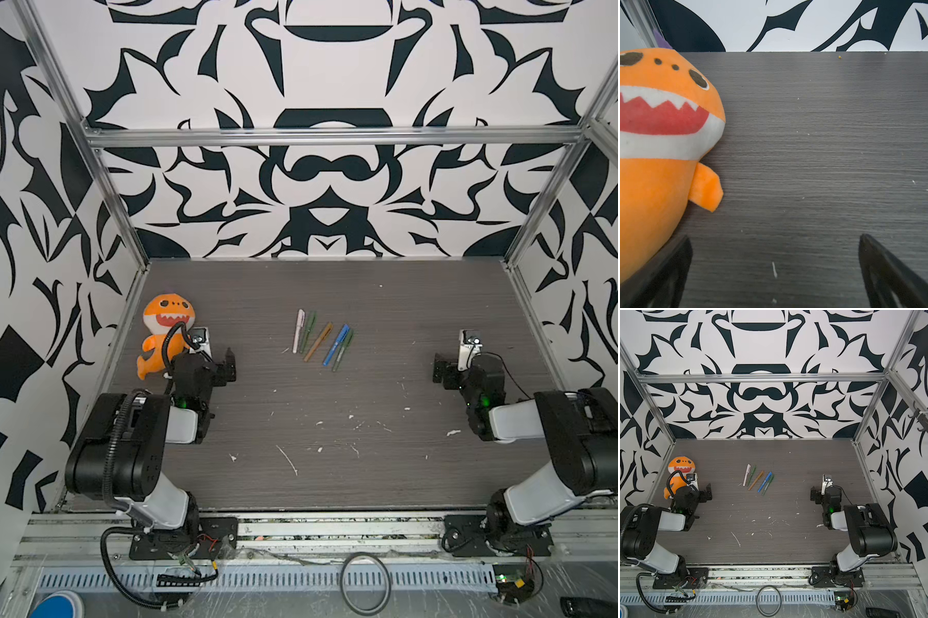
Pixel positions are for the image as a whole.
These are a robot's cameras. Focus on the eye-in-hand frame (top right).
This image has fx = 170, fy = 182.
Prompt: I need to know whether the orange plush toy at (639,128) is less than 50 millimeters from the hand's fingertips.
Response: no

